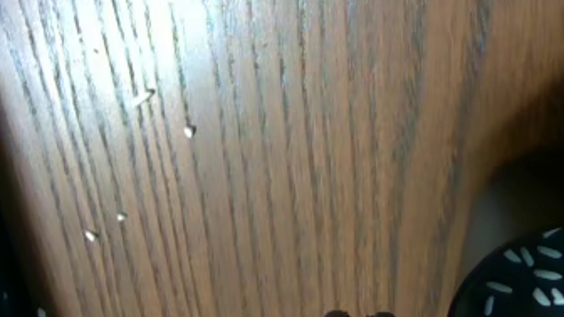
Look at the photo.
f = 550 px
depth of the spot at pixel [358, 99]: 12.7 centimeters
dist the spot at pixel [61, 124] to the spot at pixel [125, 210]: 2.8 centimeters
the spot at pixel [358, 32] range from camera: 12.0 centimeters
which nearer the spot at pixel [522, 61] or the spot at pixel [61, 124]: the spot at pixel [522, 61]
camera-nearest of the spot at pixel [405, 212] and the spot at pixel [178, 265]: the spot at pixel [405, 212]
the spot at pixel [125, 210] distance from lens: 15.7 centimeters
